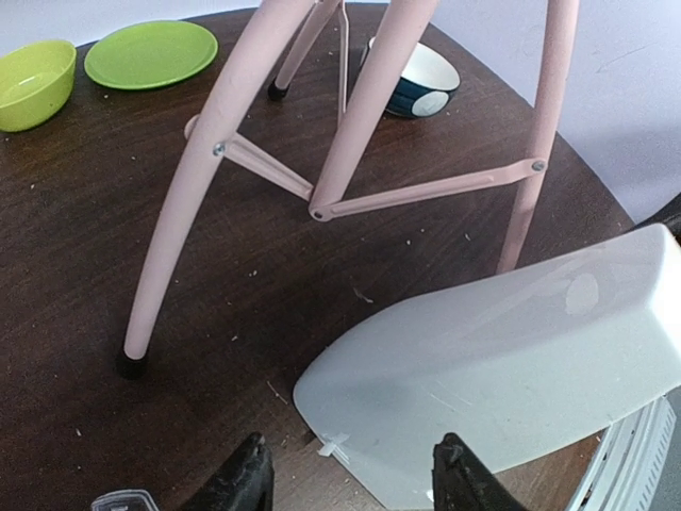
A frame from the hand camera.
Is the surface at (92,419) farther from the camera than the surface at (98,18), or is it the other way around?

surface at (98,18)

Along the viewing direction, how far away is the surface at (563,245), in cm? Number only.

37.5

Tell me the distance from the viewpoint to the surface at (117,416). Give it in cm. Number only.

17.1

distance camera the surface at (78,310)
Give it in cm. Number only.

18.9

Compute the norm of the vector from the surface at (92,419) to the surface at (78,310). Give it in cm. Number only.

7.2

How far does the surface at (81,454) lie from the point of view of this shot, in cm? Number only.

15.2

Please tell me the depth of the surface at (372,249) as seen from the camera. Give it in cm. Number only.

28.4

